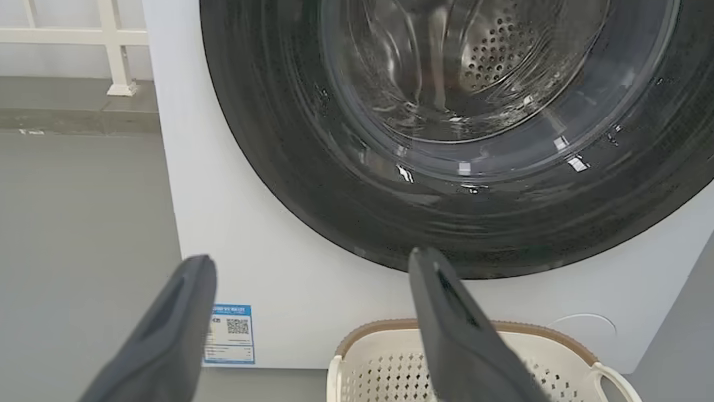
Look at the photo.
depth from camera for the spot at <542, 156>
Somewhere near 50 centimeters.

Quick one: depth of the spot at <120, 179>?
Estimated at 103 centimeters.

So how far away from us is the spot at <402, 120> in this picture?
50 centimeters or so.

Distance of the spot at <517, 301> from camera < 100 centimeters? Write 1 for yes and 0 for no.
1

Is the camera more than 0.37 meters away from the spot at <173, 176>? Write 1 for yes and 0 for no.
1

